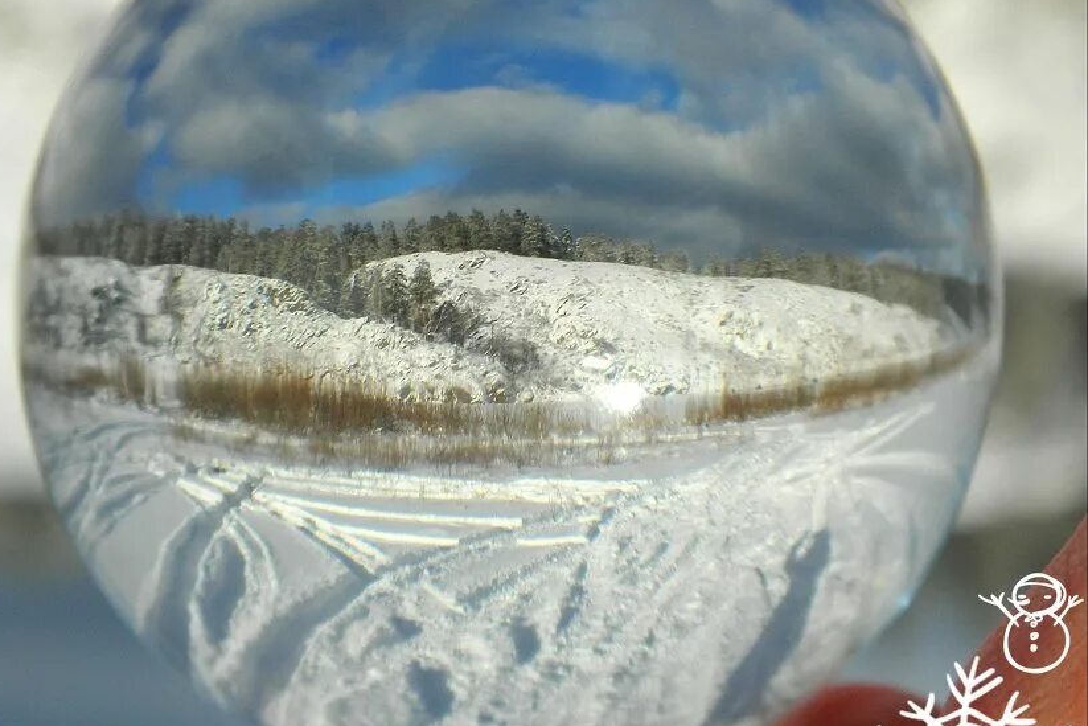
camera depth of the crystal ball at 510,306:
13.4 cm
